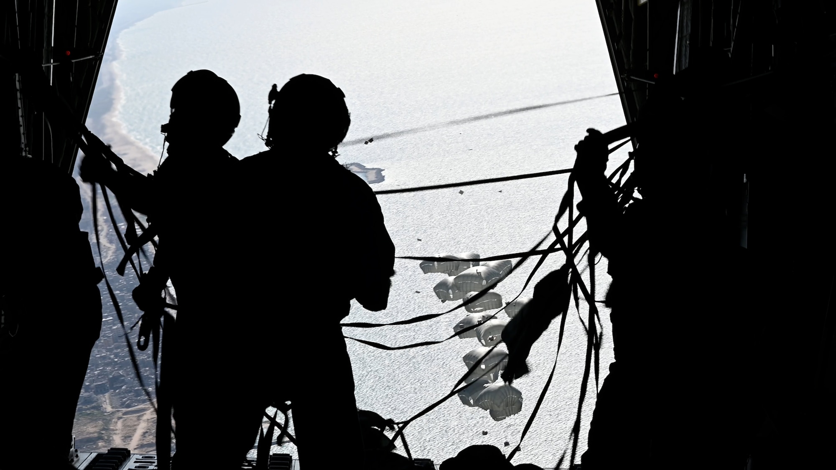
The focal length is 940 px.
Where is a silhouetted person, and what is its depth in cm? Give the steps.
Position in the image: (674, 291)
Edges: (670, 465), (684, 74)
Apparent span = sqrt((684 - 670)**2 + (465 - 74)**2) = 391 px
Real span ~ 140.1 cm
Depth = focal length * real span / apparent span = 940 * 140.1 / 391 = 336.8 cm
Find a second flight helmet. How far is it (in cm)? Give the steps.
Position in the image: (308, 115)
Edges: (269, 126), (344, 104)
Apparent span = sqrt((344 - 269)**2 + (126 - 104)**2) = 78 px
Real span ~ 25.3 cm
Depth = focal length * real span / apparent span = 940 * 25.3 / 78 = 304.9 cm
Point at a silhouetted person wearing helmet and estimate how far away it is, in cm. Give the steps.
Position in the image: (195, 264)
Edges: (179, 80), (215, 465)
Apparent span = sqrt((215 - 179)**2 + (465 - 80)**2) = 387 px
Real span ~ 126.7 cm
Depth = focal length * real span / apparent span = 940 * 126.7 / 387 = 307.7 cm
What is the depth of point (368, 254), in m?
3.03
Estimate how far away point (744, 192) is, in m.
3.46
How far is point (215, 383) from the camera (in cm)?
302.9
